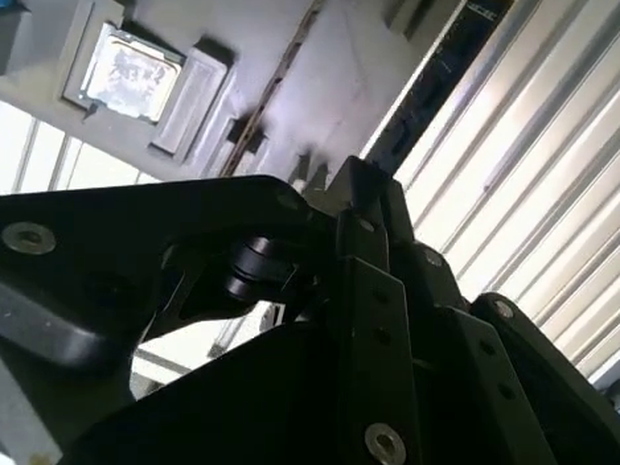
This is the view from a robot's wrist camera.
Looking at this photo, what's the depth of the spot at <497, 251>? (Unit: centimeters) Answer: Approximately 28.4 centimeters.
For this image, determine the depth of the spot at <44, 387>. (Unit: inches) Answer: Approximately 2.6 inches.
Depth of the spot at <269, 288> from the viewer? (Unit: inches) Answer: Approximately 4.3 inches.
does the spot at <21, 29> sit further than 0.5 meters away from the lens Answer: No.
